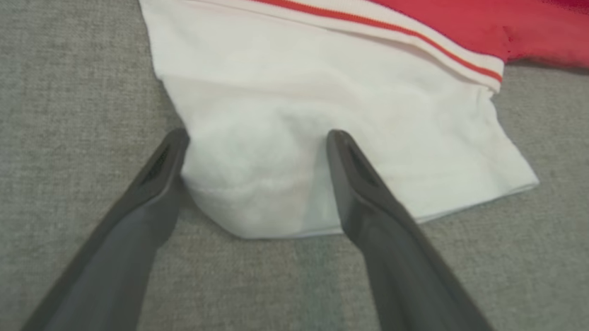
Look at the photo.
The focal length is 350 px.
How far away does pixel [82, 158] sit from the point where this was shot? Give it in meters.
I'd estimate 0.091 meters.
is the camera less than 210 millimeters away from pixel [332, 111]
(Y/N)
Y
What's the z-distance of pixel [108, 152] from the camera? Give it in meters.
Maybe 0.094 meters.
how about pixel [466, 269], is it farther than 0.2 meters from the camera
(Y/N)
N
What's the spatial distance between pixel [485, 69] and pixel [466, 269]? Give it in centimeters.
Close to 8.5 centimeters.
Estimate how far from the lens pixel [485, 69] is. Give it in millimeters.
Looks like 156 millimeters.
